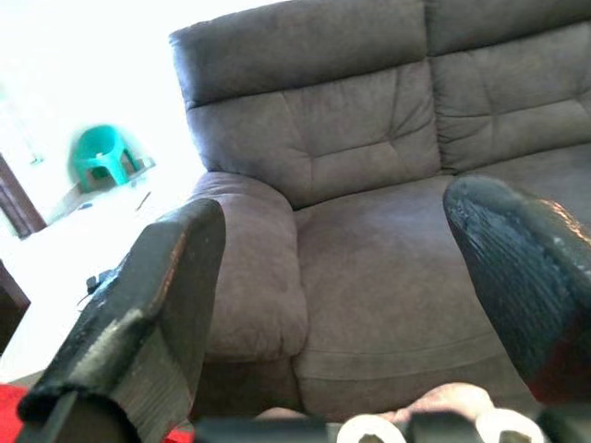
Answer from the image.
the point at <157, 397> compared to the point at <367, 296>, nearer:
The point at <157, 397>
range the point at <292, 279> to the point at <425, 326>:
232 mm
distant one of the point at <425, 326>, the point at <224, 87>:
The point at <224, 87>
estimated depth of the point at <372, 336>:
602 mm
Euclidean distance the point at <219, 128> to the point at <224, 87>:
106 mm
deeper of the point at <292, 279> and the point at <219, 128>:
The point at <219, 128>
